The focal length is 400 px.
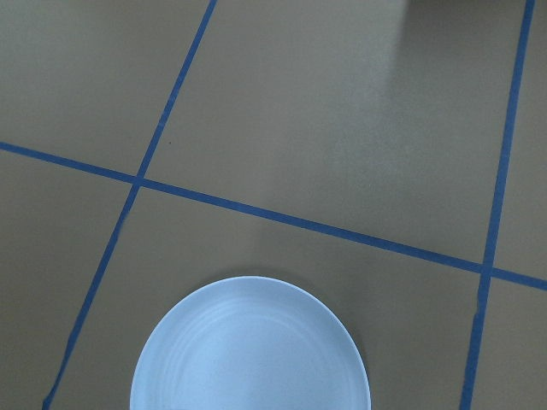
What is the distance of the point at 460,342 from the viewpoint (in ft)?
1.288

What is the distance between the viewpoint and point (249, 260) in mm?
439

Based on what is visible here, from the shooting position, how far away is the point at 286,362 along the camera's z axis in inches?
15.78

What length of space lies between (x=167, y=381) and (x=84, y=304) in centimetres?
13.2

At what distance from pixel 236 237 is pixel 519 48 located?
0.409 metres

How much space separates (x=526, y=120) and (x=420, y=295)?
238 millimetres

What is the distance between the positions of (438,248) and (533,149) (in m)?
0.158

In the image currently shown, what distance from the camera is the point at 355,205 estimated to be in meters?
0.444

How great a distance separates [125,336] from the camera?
429mm

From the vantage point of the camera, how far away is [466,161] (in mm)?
443

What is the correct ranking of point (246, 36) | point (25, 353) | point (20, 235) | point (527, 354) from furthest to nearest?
point (246, 36) > point (20, 235) > point (25, 353) > point (527, 354)

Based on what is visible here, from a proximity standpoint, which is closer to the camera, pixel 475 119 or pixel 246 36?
pixel 475 119

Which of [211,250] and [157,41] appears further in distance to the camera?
[157,41]

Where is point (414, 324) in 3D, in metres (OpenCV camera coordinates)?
(0.142, 0.123, 0.403)

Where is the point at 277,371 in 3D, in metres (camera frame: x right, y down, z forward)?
(0.003, 0.170, 0.400)

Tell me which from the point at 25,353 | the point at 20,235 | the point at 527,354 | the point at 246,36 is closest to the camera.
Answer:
the point at 527,354

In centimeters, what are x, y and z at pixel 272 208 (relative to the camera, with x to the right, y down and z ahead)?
(-0.3, 0.6, 45.3)

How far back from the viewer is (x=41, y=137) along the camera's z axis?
514 millimetres

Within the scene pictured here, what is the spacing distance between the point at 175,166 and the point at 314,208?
177 millimetres

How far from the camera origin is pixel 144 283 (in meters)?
0.444

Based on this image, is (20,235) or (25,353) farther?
(20,235)

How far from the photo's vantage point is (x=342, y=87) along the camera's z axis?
48.7 centimetres

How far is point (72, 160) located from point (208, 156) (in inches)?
6.94
